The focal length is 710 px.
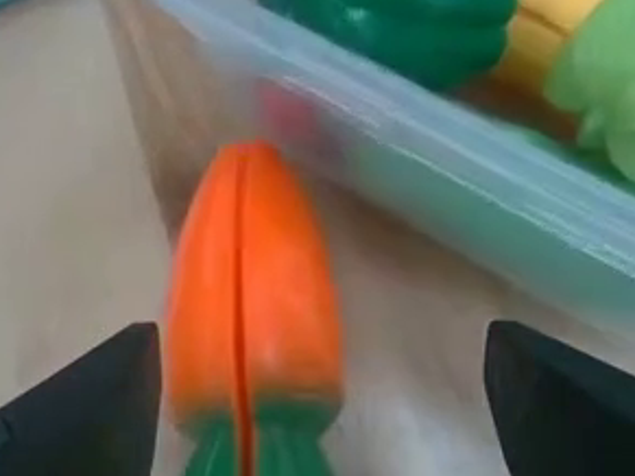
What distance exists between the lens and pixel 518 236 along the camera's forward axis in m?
0.157

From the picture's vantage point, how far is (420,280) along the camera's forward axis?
18.4 centimetres

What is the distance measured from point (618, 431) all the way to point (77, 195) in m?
0.152

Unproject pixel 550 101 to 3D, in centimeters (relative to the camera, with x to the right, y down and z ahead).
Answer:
(5.5, -3.2, 17.2)

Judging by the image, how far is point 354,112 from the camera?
5.15 inches

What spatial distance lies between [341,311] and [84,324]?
0.064 m

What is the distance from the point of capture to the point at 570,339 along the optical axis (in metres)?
0.179

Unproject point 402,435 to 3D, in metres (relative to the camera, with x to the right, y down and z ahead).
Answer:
(0.019, 0.046, 0.167)

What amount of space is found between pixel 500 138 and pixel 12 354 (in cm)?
12.4

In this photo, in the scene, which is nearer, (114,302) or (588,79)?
(588,79)

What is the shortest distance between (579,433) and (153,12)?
183mm

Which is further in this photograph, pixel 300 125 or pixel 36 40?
pixel 36 40

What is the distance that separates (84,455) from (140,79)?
0.155 metres

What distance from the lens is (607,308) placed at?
167 mm

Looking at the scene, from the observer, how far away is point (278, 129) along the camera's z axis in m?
0.191

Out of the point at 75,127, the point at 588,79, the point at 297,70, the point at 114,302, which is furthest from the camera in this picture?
the point at 75,127

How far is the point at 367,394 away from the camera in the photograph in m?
0.170

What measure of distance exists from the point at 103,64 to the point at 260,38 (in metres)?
0.095

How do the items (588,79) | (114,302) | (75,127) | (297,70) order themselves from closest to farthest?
(297,70) → (588,79) → (114,302) → (75,127)

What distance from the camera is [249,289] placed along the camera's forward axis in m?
0.142

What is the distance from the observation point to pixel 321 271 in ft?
0.491

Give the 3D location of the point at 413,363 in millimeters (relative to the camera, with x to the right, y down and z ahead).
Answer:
(23, 30, 174)

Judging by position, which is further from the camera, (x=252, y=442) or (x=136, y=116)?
(x=136, y=116)
